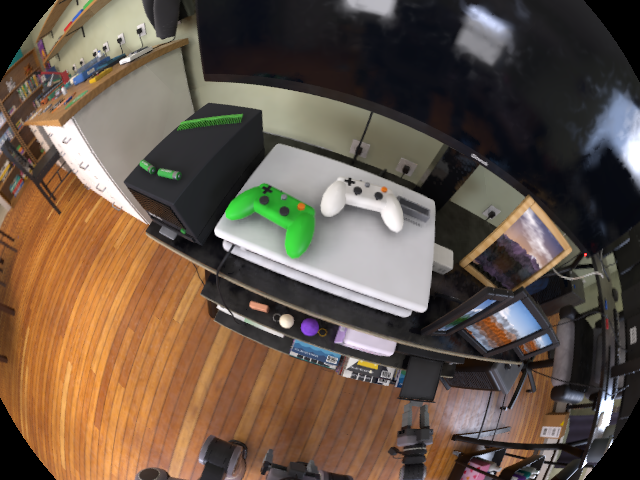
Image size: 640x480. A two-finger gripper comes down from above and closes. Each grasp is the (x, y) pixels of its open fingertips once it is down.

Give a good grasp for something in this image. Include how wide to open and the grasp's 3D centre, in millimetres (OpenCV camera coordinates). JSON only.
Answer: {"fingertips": [[265, 230], [294, 196]], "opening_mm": 84, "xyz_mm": [-66, -46, 352]}

